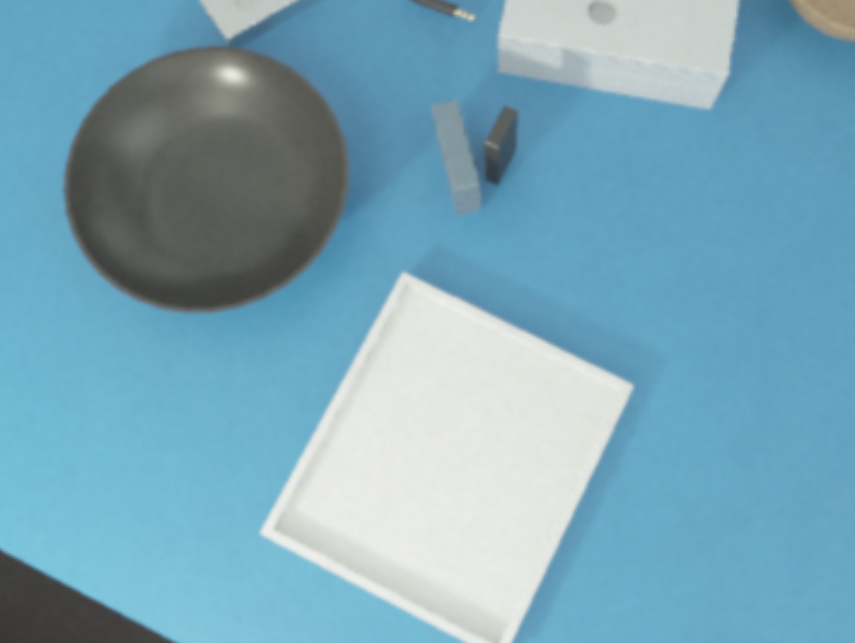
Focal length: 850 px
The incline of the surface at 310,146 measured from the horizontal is 38 deg.
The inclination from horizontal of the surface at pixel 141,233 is 31 deg.
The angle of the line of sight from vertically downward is 14 deg.
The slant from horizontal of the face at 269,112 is 36 deg.
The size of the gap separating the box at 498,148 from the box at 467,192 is 0.8 cm.
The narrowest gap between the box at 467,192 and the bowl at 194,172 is 5.5 cm.
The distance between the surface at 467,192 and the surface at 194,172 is 17.7 cm.
